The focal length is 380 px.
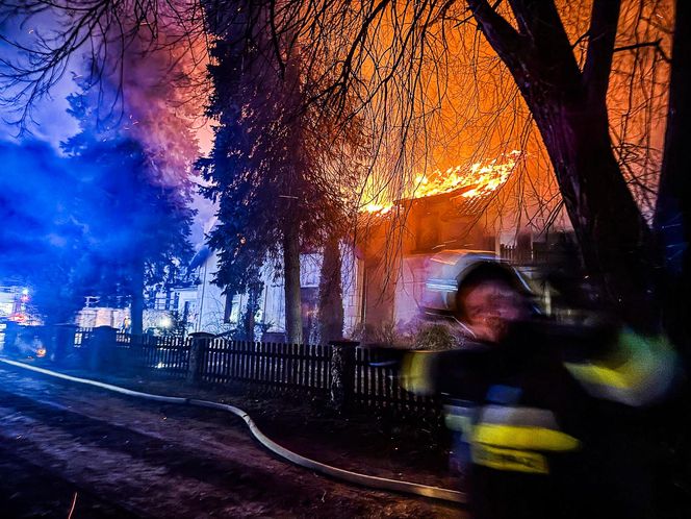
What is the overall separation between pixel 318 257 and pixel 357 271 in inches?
118

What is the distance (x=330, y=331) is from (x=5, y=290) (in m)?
31.4

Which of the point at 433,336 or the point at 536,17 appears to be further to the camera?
the point at 433,336

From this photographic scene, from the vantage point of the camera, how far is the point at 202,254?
28.4 m

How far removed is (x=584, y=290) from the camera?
2.92 metres

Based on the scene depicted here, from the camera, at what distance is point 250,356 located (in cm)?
1005

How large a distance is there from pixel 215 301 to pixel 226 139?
14.8 meters

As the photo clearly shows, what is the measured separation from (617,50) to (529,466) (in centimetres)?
361

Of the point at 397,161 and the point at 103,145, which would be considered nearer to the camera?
the point at 397,161

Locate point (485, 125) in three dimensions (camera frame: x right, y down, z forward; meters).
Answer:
(2.14, -2.05, 5.75)

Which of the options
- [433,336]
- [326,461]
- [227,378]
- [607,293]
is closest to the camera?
[607,293]

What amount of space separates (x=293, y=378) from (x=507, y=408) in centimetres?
734

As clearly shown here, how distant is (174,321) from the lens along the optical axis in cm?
2214

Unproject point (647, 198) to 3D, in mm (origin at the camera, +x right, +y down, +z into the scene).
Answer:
(2910, -586, 3621)

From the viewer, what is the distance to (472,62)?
5.27 meters

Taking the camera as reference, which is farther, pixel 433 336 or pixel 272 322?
pixel 272 322

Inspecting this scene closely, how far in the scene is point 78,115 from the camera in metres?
22.3

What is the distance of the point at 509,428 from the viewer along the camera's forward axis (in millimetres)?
2059

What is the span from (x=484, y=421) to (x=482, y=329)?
641 mm

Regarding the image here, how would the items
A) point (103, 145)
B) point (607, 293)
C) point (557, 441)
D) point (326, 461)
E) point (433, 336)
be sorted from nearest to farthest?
point (557, 441)
point (607, 293)
point (326, 461)
point (433, 336)
point (103, 145)

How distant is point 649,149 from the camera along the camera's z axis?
3.89 meters

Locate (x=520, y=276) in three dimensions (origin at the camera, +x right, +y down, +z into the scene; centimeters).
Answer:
(124, 12, 266)

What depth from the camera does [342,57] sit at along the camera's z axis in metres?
5.50
